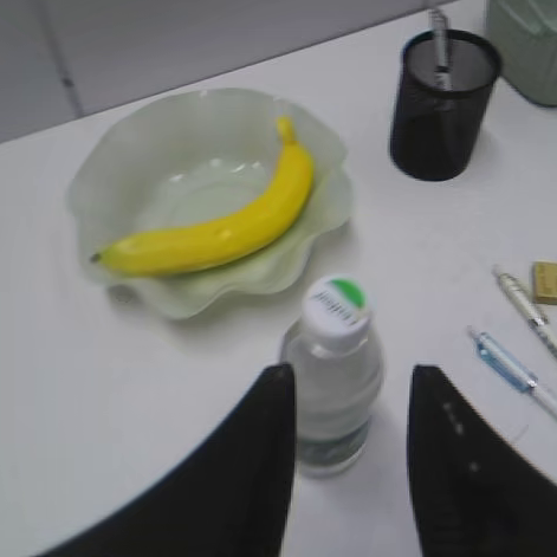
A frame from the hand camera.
[INFO] distance from camera to the blue-grey click pen at pixel (x=490, y=350): 16.5 in
[INFO] the banana at pixel (x=222, y=240) from gripper fingertips: 13.0 in
[INFO] fingertip closer (the beige pen at pixel (x=511, y=285) or the plate at pixel (x=190, y=157)): The beige pen
